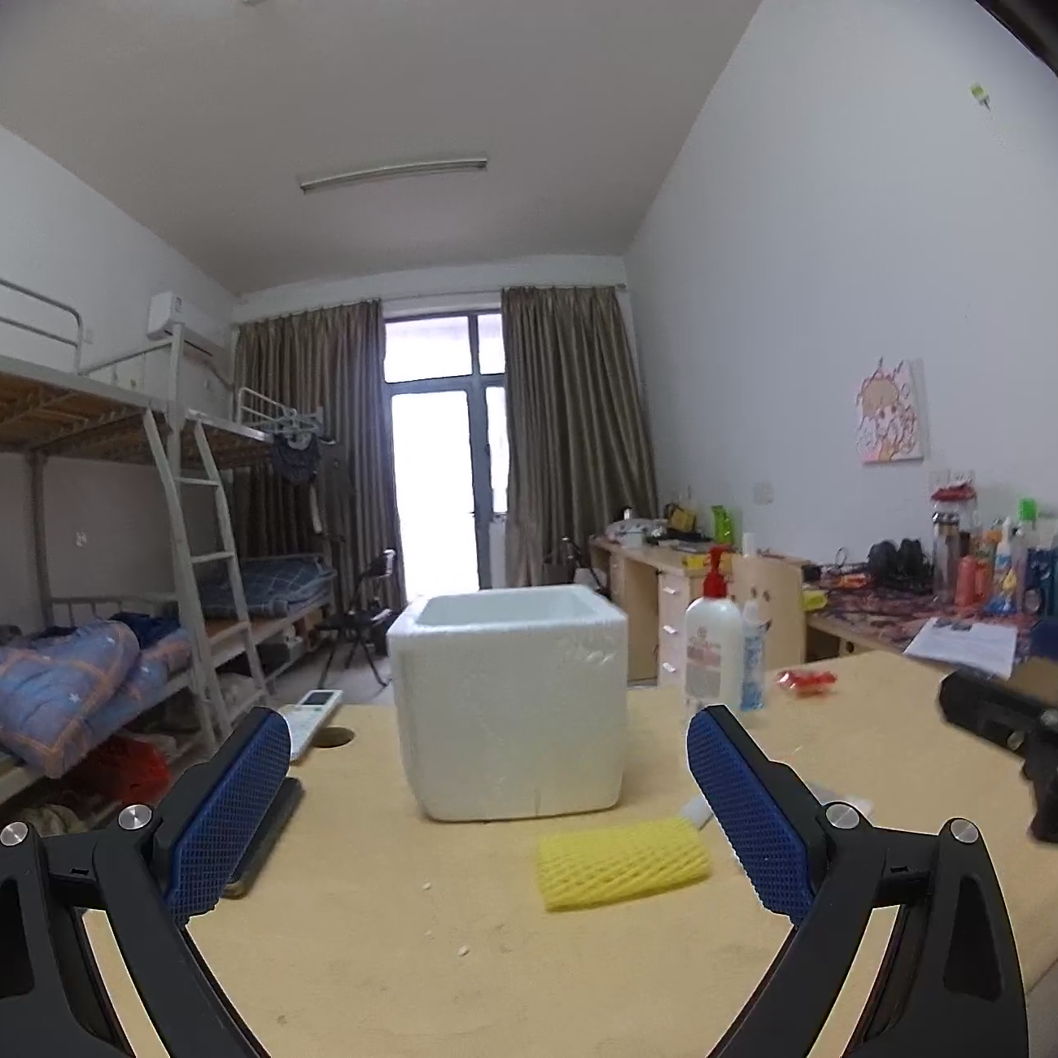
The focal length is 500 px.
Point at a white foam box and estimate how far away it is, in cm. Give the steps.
Pixel: (514, 701)
Endpoints: (395, 710), (627, 697)
Size in the image = sqrt((627 - 395)^2 + (710 - 697)^2) = 232 px
Physical size: about 16.6 cm
Distance = focal length * physical size / size in the image = 500 * 16.6 / 232 = 35.8 cm
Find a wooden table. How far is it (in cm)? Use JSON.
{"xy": [403, 937], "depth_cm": 23.0}
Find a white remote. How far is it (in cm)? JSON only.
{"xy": [313, 710], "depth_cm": 54.9}
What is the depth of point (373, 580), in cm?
317.0
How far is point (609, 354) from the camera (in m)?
3.519
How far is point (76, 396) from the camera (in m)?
1.108
